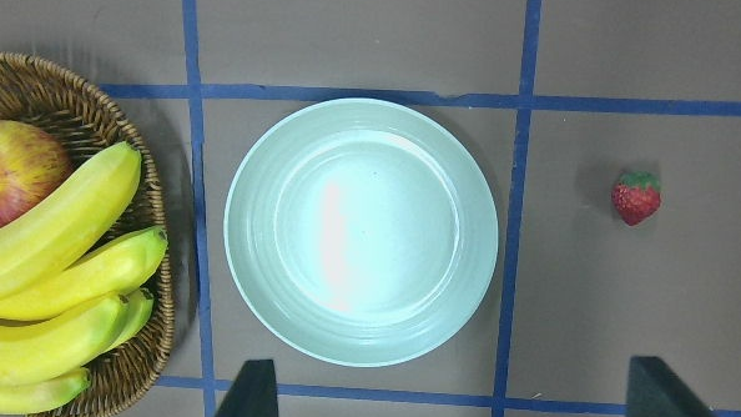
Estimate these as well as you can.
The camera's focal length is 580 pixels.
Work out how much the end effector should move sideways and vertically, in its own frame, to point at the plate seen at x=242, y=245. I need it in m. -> left by 0.139, then down by 0.029
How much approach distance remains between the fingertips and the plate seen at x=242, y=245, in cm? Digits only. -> 26.5
